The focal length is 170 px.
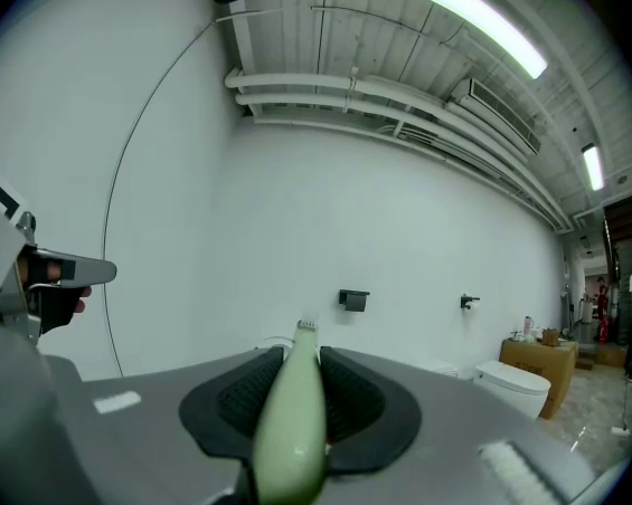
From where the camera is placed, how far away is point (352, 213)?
1.26 metres

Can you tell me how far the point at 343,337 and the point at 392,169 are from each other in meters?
1.47

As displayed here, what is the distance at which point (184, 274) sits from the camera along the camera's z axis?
2.963 ft

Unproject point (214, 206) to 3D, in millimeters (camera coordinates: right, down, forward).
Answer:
(-790, -376, 1170)

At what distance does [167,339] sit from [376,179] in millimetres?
1915

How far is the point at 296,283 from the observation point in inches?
43.26

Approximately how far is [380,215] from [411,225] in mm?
277

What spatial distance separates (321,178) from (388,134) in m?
0.87

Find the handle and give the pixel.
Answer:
(292,427)

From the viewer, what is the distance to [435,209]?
4.488 feet

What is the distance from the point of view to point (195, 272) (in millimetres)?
1030

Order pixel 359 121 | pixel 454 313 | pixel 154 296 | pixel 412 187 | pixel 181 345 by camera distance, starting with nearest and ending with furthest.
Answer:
pixel 154 296 → pixel 181 345 → pixel 454 313 → pixel 412 187 → pixel 359 121

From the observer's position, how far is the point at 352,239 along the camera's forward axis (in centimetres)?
120.9

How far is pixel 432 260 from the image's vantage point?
124.3cm

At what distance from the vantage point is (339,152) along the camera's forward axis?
139.4 centimetres

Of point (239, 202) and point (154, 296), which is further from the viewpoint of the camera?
point (239, 202)

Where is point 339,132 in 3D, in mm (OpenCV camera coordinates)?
(241, -1166, 1460)

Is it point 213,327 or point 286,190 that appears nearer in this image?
point 213,327
